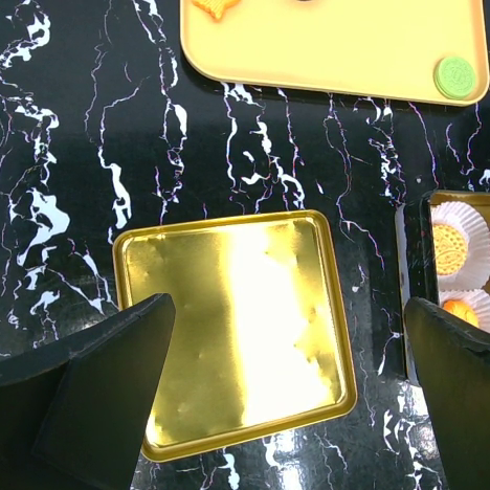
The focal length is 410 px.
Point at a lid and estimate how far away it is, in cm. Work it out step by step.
Position in the image: (236, 327)
Endpoints: (217, 219), (252, 438)
Span in pixels = √((252 - 217)² + (438 - 219)²) = 222 px
Real span ≈ 17.9 cm
Distance = focal length · real span / span in pixels = 410 · 17.9 / 222 = 33.1 cm
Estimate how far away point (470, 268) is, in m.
0.380
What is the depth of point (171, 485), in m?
0.309
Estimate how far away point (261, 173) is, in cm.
35.5
